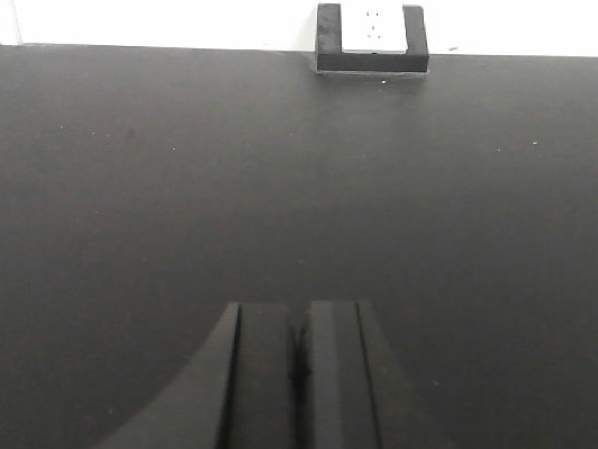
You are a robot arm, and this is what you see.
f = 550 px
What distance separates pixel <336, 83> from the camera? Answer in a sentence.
From the viewpoint of this photo, pixel <336, 83> is 68.5 centimeters away.

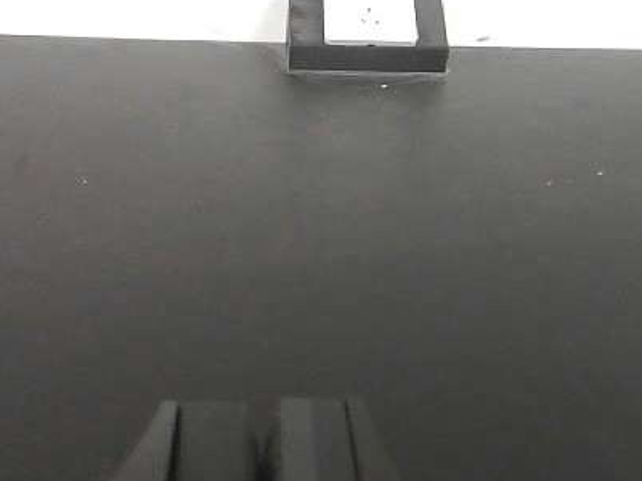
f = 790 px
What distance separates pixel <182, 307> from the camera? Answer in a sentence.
From the viewpoint of this photo, pixel <182, 307> is 40.2 centimeters away.

